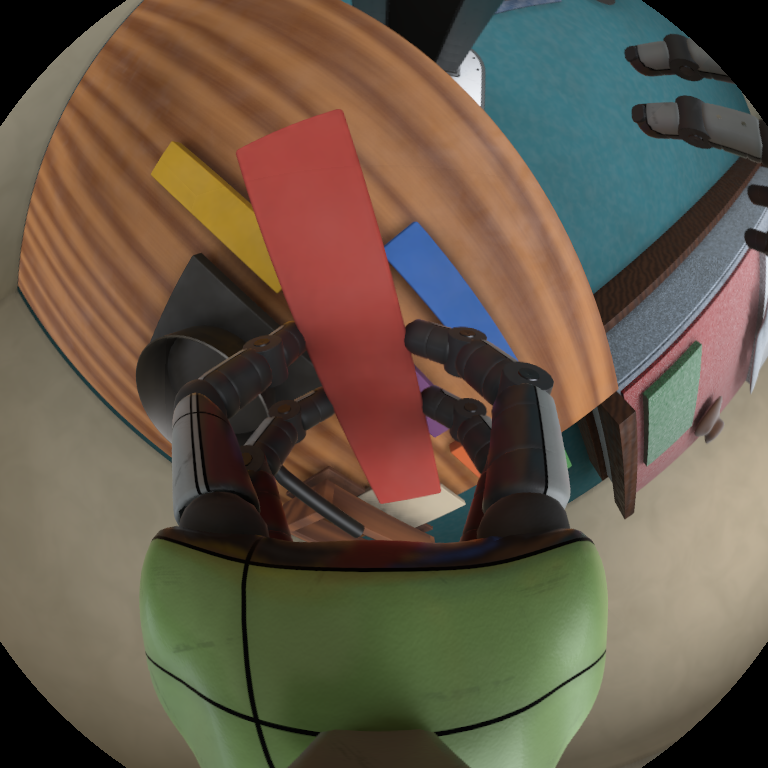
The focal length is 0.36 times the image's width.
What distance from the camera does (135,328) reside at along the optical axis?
27.5cm

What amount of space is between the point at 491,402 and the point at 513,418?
0.026 metres

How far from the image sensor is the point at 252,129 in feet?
0.554

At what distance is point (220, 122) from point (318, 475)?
484mm

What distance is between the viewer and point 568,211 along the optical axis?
0.833 metres

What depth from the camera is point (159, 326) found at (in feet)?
0.823

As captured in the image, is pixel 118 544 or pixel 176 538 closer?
pixel 176 538

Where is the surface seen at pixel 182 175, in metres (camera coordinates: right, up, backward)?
(-0.203, 0.210, -0.171)

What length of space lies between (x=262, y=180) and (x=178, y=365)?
288 millimetres

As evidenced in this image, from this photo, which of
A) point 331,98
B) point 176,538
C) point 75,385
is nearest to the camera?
point 176,538

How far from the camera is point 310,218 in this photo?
9.0 cm

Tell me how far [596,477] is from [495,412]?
2.705 meters

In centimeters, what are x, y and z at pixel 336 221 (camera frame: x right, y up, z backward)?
(-1.8, 6.1, -9.1)

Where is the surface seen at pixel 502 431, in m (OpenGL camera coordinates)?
(0.029, -0.012, -0.063)

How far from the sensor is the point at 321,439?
1.255ft

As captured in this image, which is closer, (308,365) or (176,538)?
(176,538)

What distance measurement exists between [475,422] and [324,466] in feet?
1.132

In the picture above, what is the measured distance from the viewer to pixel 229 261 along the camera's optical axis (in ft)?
0.804

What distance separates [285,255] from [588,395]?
0.444 metres

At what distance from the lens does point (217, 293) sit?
0.238 meters

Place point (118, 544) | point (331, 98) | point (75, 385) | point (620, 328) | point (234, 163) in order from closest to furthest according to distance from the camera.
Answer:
point (331, 98) < point (234, 163) < point (620, 328) < point (118, 544) < point (75, 385)

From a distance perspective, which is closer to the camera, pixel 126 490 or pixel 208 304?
pixel 208 304

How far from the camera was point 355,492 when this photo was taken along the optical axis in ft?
1.425
